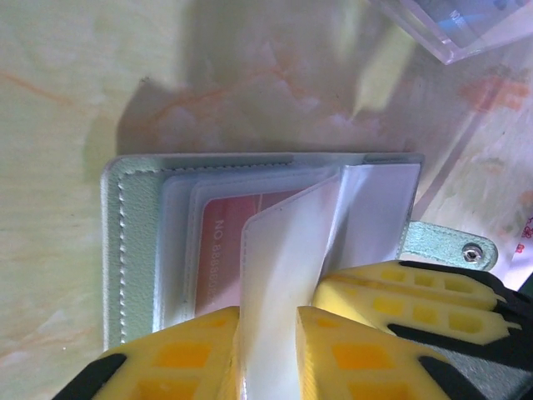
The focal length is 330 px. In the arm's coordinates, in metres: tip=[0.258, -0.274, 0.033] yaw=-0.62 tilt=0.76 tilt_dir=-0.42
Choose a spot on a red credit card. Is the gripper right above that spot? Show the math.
Red credit card: at (226, 216)
Going straight down, the gripper lands at: (265, 298)
Offset right in the picture ≈ -0.003 m
Offset up in the picture ≈ 0.023 m
Picture right, in the arm's axes = (cos(yaw), sin(yaw)) = (cos(-0.62), sin(-0.62)) = (0.814, -0.581)
Picture up, in the arm's axes = (-sin(yaw), cos(yaw)) = (0.581, 0.814)
Move = offset right × picture right + offset up × picture up = -0.003 × (0.814, -0.581) + 0.023 × (0.581, 0.814) = (0.011, 0.020) m
New position = tip + move = (0.258, -0.274) + (0.011, 0.020) = (0.269, -0.254) m
Distance to move = √(0.011² + 0.020²) = 0.023 m
Lined up (within 0.02 m)? 0.023 ≥ 0.02, so no
